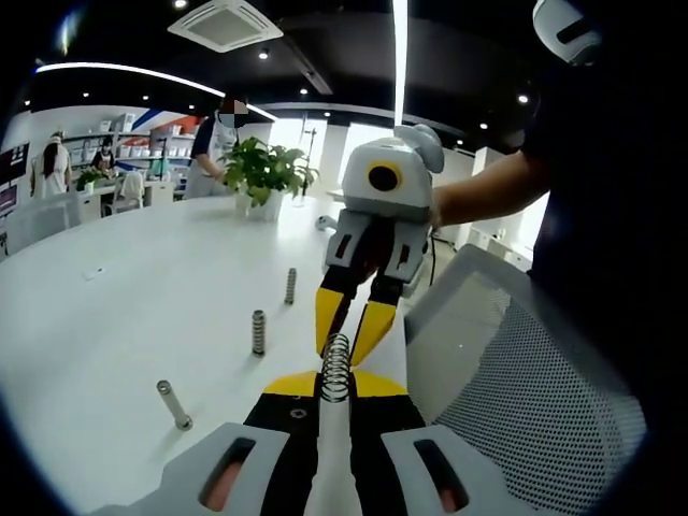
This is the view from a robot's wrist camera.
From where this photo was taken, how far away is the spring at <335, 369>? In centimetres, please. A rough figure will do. About 12cm from the camera.
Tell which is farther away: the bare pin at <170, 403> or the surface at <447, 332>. The farther one is the surface at <447, 332>.
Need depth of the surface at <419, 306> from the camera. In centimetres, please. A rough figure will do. The depth is 37cm.
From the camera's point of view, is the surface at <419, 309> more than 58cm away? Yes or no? no
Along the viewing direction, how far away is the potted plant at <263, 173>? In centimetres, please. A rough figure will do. I'd say 75cm.
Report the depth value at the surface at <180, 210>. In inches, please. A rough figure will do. 34in or so.
